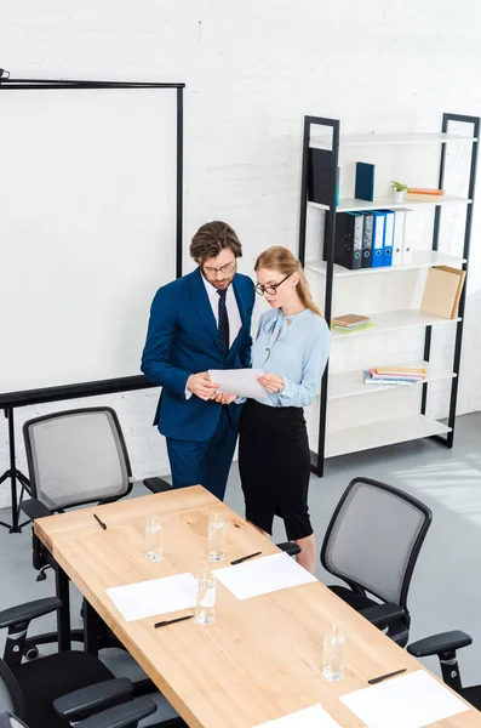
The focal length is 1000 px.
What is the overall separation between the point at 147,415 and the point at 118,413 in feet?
0.65

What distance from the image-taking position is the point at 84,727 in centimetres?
274

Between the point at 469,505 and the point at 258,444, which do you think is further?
the point at 469,505

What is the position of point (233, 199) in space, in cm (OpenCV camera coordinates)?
(-4, -95, 580)

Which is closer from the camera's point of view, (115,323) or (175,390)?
(175,390)

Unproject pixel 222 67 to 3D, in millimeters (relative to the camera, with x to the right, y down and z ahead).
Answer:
(-101, -1641, 5547)

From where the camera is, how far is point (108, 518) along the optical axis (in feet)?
12.6

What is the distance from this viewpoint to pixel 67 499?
14.2ft

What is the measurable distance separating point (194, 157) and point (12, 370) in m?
1.55

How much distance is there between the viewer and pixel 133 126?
17.1 ft

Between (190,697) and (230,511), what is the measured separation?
124cm

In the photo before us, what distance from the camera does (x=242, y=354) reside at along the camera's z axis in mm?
4605

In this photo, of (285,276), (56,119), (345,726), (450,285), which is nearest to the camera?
(345,726)

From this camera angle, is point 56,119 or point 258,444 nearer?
point 258,444

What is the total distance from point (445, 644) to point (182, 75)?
3.46 meters

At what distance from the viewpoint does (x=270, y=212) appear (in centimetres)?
595

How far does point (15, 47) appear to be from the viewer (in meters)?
4.91

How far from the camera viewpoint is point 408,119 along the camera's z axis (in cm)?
630

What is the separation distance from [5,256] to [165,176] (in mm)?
972

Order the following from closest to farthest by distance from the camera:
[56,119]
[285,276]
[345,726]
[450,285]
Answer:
[345,726] → [285,276] → [56,119] → [450,285]

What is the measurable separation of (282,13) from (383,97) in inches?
34.9

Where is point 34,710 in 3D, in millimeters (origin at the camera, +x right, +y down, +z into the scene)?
(-648, 1088, 3148)

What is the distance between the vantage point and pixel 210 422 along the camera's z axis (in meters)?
4.44
